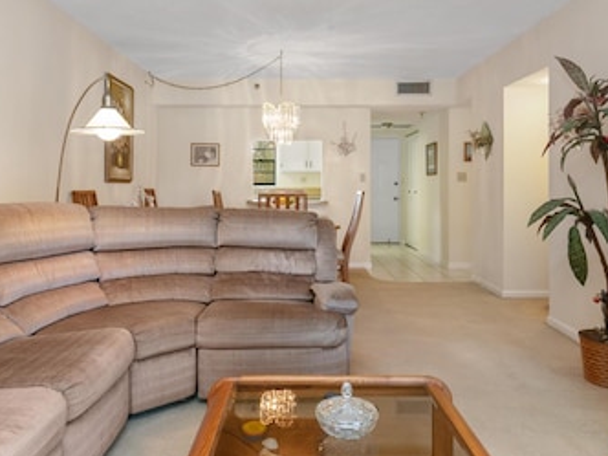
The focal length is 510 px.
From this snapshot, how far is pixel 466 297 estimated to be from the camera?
5.30 meters

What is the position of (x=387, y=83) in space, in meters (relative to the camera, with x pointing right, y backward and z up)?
(1.09, -6.49, 1.90)

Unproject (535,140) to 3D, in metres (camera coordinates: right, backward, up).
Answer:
(2.32, -5.04, 0.90)

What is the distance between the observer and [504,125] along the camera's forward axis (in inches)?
198

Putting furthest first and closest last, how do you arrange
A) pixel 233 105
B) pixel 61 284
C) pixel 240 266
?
pixel 233 105
pixel 240 266
pixel 61 284

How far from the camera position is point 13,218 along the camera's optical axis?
2.55 metres

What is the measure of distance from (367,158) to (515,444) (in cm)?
484

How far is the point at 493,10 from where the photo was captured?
3842mm

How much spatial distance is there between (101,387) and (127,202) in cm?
397

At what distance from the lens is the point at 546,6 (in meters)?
3.75

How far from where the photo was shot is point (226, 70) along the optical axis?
5.92 m

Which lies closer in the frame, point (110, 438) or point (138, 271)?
point (110, 438)

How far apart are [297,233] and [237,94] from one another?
3771 millimetres

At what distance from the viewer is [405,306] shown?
4939mm

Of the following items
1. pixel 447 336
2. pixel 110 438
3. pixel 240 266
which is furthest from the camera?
pixel 447 336

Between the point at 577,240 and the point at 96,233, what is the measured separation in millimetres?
2786

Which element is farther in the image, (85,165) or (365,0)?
(85,165)

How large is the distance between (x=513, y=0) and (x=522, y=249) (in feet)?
8.42

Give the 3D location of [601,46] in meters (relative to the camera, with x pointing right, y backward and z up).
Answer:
(1.99, -3.30, 1.22)

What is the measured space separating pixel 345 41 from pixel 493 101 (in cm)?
174

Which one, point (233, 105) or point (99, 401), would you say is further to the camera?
point (233, 105)

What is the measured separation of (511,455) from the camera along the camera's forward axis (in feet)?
7.55

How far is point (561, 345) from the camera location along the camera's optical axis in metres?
3.80
